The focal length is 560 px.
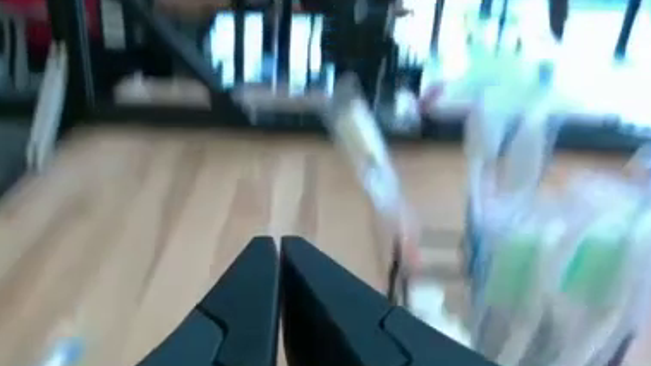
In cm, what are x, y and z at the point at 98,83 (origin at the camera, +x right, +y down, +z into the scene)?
(-29.6, -13.0, 68.9)

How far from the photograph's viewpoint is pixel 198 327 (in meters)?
0.068

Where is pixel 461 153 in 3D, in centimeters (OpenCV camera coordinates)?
(15.3, -3.5, 68.3)

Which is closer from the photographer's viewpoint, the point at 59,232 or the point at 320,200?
the point at 59,232

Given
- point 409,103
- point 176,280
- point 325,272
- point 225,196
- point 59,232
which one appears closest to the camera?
point 325,272

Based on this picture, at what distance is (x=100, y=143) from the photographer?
2.121 feet

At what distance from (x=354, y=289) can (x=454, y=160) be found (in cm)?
59.8

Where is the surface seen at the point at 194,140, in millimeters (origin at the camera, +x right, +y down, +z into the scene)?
(-162, -53, 673)

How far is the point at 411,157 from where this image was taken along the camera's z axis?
665 millimetres

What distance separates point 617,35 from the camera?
4.052 metres

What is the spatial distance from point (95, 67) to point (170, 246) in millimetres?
325

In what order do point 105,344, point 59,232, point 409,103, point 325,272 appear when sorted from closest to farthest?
point 325,272, point 105,344, point 59,232, point 409,103

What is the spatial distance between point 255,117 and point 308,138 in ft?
0.233

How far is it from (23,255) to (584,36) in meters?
4.186

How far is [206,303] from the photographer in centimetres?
7.6

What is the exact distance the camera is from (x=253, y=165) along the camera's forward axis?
2.042 feet

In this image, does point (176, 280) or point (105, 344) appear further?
point (176, 280)

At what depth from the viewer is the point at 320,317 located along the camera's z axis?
3.08 inches

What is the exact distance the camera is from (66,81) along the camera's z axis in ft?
2.127

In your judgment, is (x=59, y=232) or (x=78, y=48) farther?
(x=78, y=48)

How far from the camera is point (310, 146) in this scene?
0.673 meters

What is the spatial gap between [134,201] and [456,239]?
0.304 m

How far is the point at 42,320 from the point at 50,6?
41.4 centimetres
